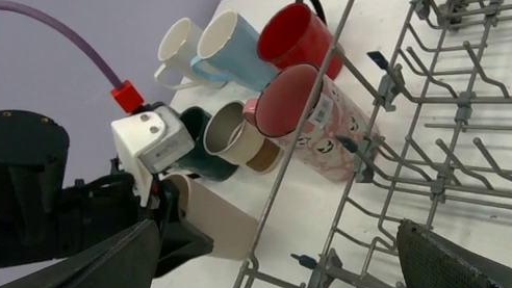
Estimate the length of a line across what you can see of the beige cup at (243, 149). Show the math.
True span: about 10.2 cm
Edge pixels: (214, 115), (263, 173)
Span in the image = sqrt((263 - 214)^2 + (173 - 115)^2) = 76 px
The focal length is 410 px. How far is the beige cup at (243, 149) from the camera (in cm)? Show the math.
Depth = focal length * true span / span in the image = 410 * 10.2 / 76 = 55.0 cm
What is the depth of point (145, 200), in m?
0.32
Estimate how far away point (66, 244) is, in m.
0.31
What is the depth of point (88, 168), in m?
0.79
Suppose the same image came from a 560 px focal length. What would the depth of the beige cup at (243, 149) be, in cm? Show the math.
Depth = focal length * true span / span in the image = 560 * 10.2 / 76 = 75.2 cm
